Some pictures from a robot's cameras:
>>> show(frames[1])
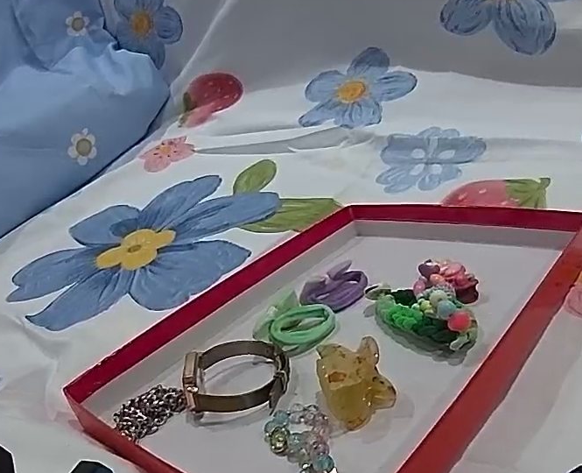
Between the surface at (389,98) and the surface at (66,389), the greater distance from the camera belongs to the surface at (389,98).
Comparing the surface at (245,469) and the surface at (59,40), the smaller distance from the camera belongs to the surface at (245,469).
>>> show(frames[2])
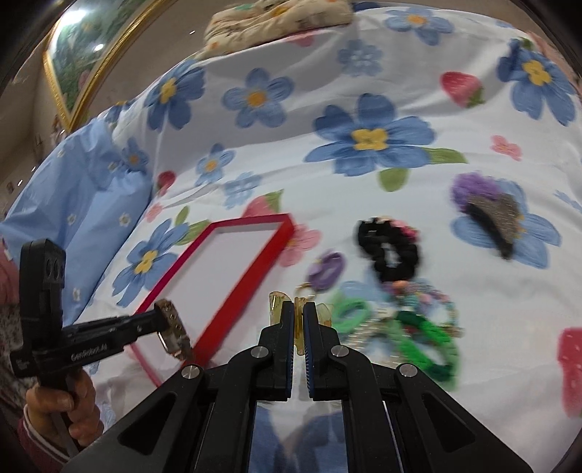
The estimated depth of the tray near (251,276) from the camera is 26.9 centimeters.
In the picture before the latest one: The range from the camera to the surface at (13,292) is 51.1 centimeters.
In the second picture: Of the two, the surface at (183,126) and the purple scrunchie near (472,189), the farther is the surface at (183,126).
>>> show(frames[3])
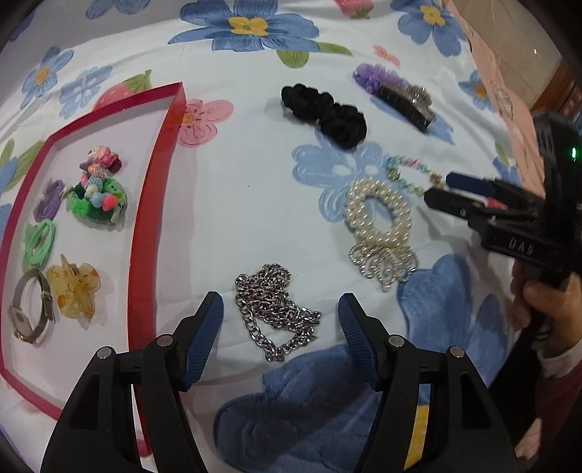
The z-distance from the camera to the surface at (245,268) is 13.4 centimeters.
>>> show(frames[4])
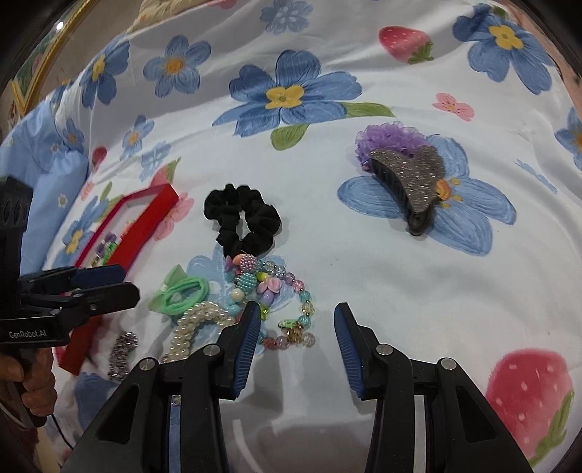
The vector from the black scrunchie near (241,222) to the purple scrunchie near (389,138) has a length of 16.9 centimeters.
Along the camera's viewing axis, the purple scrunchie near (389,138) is 19.5 centimeters out.
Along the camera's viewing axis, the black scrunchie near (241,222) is 19.5 centimeters out.
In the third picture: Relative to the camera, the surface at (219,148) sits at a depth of 17.1 centimeters.
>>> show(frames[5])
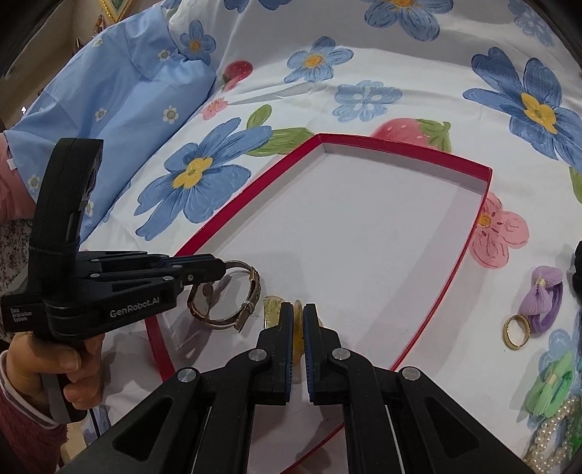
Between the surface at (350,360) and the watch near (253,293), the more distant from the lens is the watch near (253,293).
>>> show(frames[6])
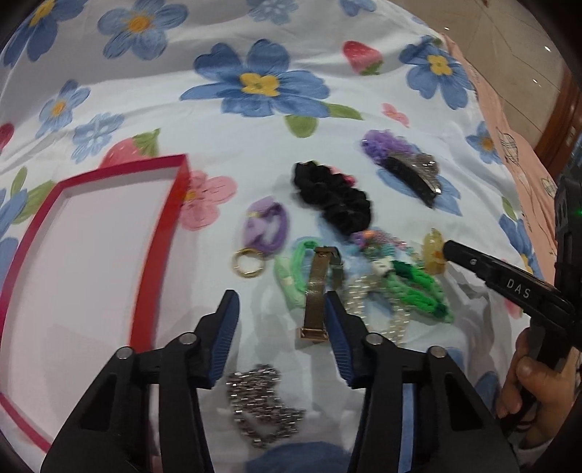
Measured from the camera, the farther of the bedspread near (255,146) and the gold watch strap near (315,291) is the bedspread.
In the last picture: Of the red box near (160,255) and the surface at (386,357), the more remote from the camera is the red box near (160,255).
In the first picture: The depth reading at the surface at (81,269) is 51.8 centimeters.
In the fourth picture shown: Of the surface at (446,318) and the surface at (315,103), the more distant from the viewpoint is the surface at (315,103).
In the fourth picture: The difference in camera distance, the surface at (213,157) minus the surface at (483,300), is 19.3 centimeters.
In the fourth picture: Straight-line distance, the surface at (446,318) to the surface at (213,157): 34.1 centimeters.
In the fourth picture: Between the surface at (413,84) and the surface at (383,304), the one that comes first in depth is the surface at (383,304).
